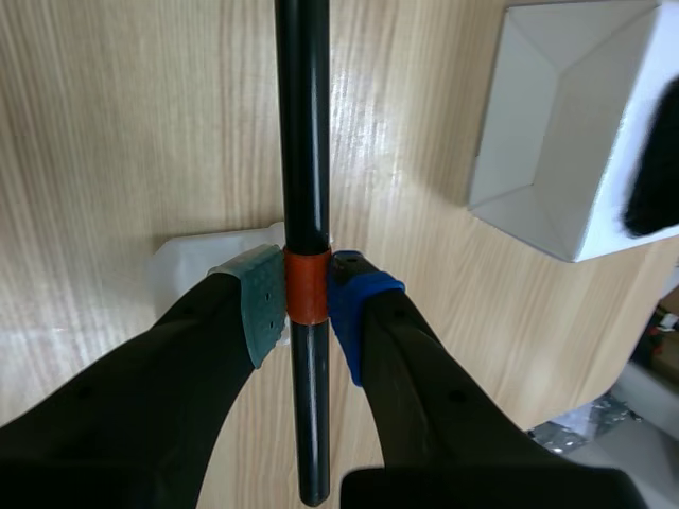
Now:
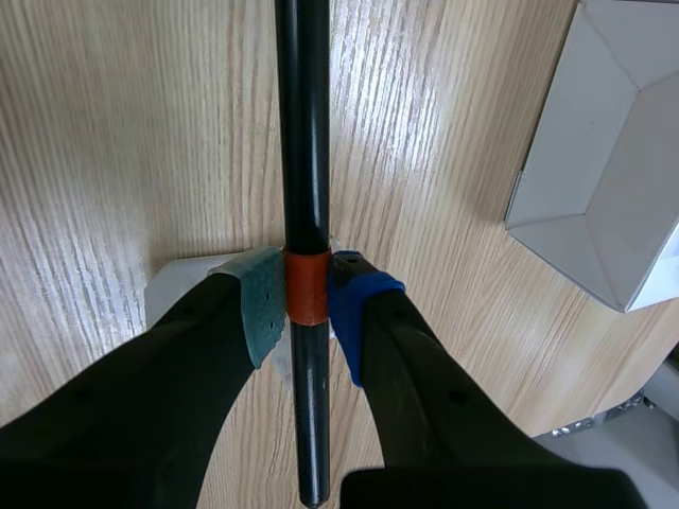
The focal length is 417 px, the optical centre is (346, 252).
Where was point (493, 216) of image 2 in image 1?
[457, 200]
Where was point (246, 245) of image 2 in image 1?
[238, 224]
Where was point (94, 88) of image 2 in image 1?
[107, 79]
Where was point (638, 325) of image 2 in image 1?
[604, 310]
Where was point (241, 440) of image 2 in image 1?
[236, 432]
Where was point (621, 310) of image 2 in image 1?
[570, 261]
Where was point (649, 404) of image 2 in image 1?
[636, 418]
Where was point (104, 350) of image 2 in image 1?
[108, 332]
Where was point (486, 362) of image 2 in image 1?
[466, 348]
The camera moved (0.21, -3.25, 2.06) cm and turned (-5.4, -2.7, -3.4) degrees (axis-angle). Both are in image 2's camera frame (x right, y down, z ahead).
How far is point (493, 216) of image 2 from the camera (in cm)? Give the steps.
In image 1: (457, 200)
Lens distortion: small
Without the rotation = (457, 200) rotated by (5.4, 2.7, 3.4) degrees = (484, 166)
Shift in y = 166 - 216 = -50 px
Pixels from centre = 166 - 252 = -86 px
Depth = (focal length * move down - pixels from centre * move ahead) / shift = (417 * (-3.25) - (-86) * 2.06) / (-50) = (-1355.25 - (-177.16)) / (-50) = -1178.09 / (-50) = 23.6 cm
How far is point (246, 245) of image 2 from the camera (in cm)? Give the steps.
In image 1: (238, 224)
Lens distortion: small
Without the rotation = (238, 224) rotated by (5.4, 2.7, 3.4) degrees = (261, 179)
Shift in y = 179 - 245 = -66 px
Pixels from centre = 179 - 252 = -73 px
Depth = (focal length * move down - pixels from centre * move ahead) / shift = (417 * (-3.25) - (-73) * 2.06) / (-66) = (-1355.25 - (-150.38)) / (-66) = -1204.87 / (-66) = 18.3 cm
